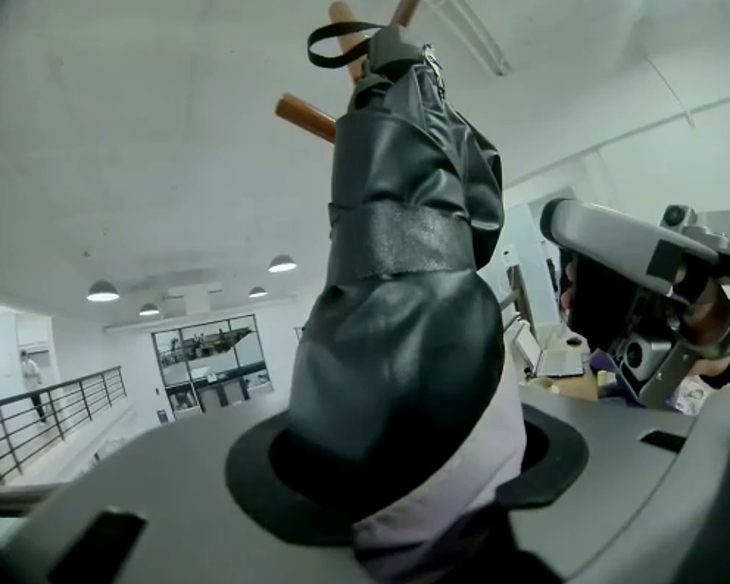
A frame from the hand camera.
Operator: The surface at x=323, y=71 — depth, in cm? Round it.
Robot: About 161 cm
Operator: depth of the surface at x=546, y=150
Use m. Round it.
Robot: About 1.48 m
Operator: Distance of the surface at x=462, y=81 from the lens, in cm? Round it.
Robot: About 178 cm
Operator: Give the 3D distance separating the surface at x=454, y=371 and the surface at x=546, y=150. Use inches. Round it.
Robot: About 105 in
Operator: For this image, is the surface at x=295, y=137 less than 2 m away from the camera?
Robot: Nope
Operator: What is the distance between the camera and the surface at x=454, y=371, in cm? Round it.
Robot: About 8 cm
